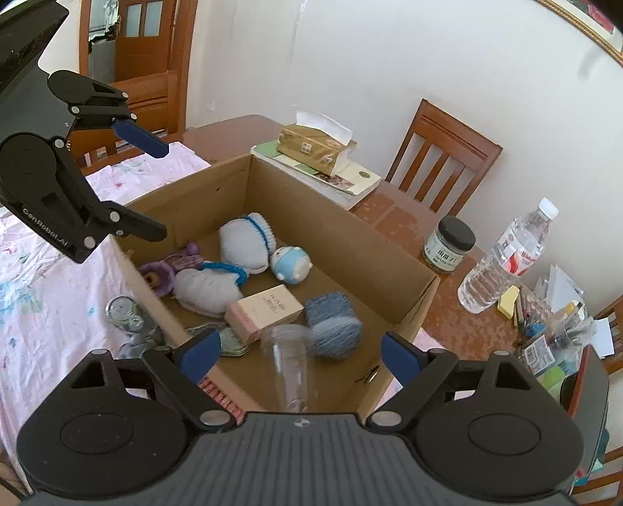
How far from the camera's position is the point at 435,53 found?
83.6cm

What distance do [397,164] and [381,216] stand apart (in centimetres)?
76.3

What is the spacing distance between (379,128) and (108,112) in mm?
1248

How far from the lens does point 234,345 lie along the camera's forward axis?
0.28 m

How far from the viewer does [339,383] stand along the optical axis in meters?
0.30

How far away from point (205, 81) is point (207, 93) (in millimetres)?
91

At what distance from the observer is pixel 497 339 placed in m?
0.39

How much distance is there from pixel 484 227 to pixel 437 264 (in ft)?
2.81

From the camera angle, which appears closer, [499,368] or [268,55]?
[499,368]

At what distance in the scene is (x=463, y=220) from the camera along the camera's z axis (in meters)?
1.13

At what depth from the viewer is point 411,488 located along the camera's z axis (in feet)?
0.11

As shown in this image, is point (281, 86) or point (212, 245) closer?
point (212, 245)

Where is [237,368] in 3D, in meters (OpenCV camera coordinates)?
(-0.066, 0.104, 0.282)

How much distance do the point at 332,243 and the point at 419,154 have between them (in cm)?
96.9

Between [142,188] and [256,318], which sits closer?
[256,318]

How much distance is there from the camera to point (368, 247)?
326 millimetres

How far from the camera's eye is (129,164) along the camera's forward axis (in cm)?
45.7

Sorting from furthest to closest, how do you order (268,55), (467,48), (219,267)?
1. (268,55)
2. (467,48)
3. (219,267)

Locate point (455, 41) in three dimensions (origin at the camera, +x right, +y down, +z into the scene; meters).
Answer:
(0.601, -0.884, 0.751)

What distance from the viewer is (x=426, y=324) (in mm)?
382

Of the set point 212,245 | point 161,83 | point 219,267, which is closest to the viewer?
point 219,267

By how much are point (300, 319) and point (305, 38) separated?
4.709ft

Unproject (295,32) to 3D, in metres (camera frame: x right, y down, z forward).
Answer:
(-0.032, -1.199, 1.128)
